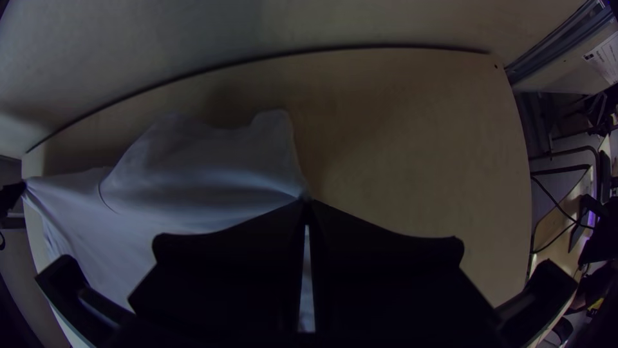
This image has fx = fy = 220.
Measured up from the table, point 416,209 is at 0.000 m.
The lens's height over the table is 0.196 m.
